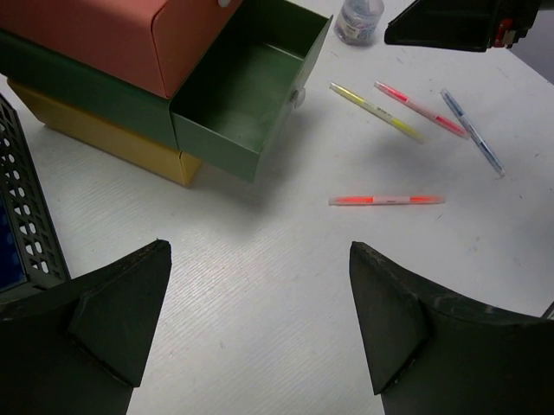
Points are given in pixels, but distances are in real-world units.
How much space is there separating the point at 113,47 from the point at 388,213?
335 mm

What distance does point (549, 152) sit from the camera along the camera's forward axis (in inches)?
19.26

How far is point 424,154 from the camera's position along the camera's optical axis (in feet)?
1.512

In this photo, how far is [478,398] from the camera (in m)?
0.061

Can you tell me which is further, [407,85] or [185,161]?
[407,85]

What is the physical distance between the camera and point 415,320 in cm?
8.0

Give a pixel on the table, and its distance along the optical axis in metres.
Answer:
[260, 347], 0.341 metres

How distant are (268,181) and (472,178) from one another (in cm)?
27.6

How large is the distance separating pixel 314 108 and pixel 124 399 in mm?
431

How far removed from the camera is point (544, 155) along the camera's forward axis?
0.486 m

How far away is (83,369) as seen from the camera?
8.2 cm

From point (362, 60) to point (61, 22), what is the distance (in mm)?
419

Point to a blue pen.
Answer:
(472,131)

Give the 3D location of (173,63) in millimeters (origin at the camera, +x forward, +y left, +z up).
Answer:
(247, 71, 108)

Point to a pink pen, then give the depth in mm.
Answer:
(421,109), 487 mm

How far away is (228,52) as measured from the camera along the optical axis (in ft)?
1.255

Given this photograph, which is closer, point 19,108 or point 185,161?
point 185,161

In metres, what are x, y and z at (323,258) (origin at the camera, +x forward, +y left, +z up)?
(0.385, -0.060, -0.055)

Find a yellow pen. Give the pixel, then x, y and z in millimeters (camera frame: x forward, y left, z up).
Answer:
(378,113), at (473, -151, 136)

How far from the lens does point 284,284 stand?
1.212 ft

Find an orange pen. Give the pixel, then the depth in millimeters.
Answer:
(385, 199), 421 millimeters

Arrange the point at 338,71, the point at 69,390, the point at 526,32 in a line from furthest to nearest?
the point at 338,71 > the point at 526,32 > the point at 69,390
